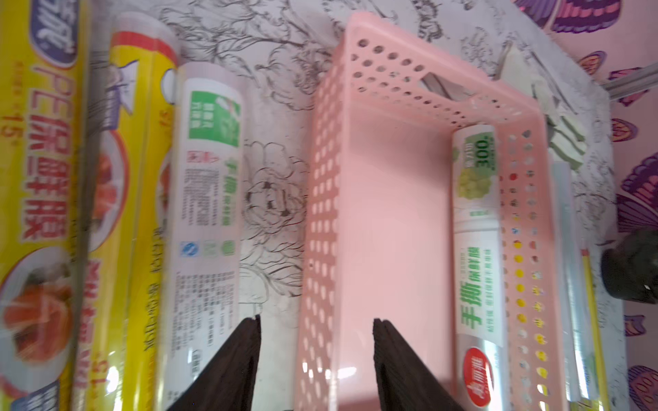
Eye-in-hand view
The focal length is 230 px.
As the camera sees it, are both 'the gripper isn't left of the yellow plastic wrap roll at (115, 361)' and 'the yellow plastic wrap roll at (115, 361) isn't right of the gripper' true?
yes
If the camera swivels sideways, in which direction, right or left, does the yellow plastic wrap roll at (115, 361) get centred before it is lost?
left
